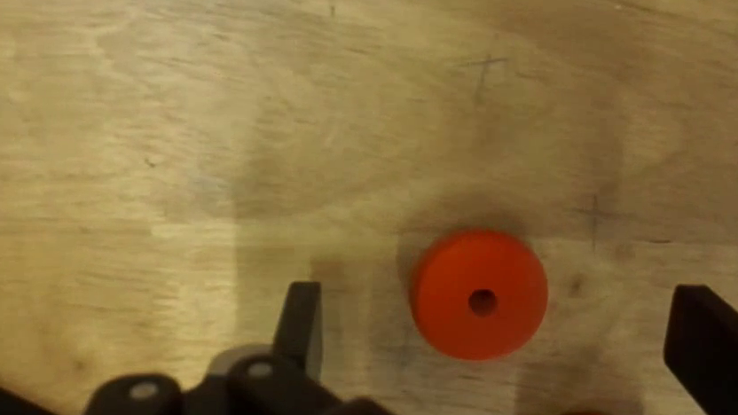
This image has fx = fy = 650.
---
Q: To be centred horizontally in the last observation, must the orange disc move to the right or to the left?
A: left
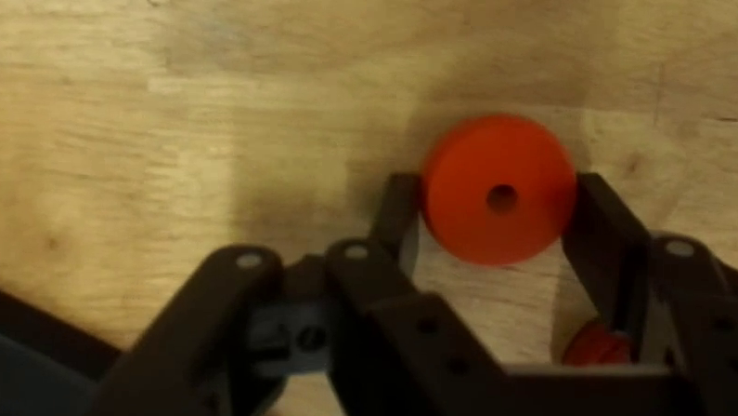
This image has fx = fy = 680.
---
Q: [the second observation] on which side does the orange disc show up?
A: right
